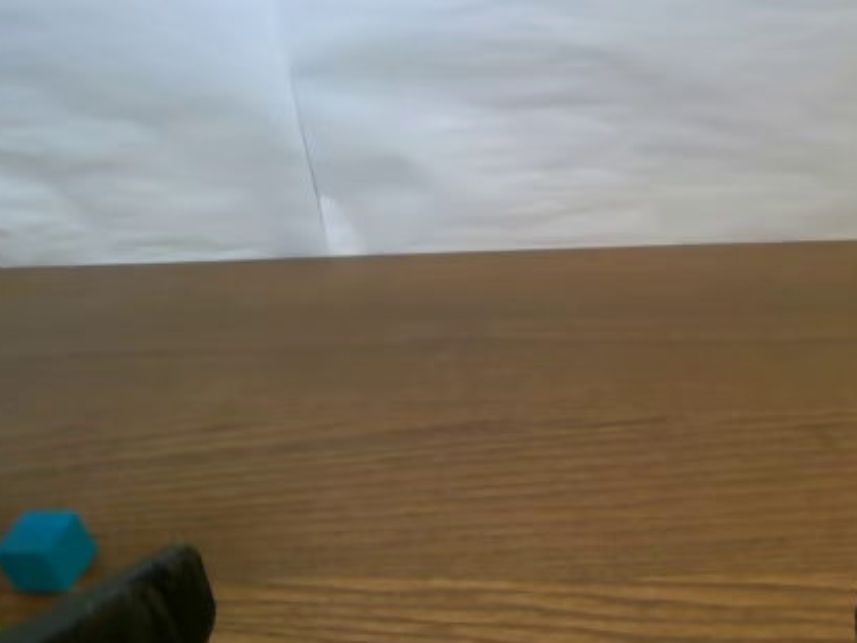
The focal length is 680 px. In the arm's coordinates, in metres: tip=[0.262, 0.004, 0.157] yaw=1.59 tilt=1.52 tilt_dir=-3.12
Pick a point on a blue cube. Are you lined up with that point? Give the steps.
Blue cube: at (44, 550)
Going straight down, the gripper lands: below the image
Offset right in the image ≈ -0.234 m
Offset up in the image ≈ 0.151 m
Image right, in the arm's axes = (cos(yaw), sin(yaw)) = (cos(1.59), sin(1.59)) = (-0.019, 1.000)
Image up, in the arm's axes = (-sin(yaw), cos(yaw)) = (-1.000, -0.019)
Move = offset right * image right + offset up * image up = -0.234 * (-0.019, 1.000) + 0.151 * (-1.000, -0.019) = (-0.147, -0.237) m
New position = tip + move = (0.262, 0.004) + (-0.147, -0.237) = (0.115, -0.233) m
Distance to move = sqrt((-0.147)^2 + (-0.237)^2) = 0.279 m
Lined up (within 0.02 m)? 0.279 >= 0.02, so no
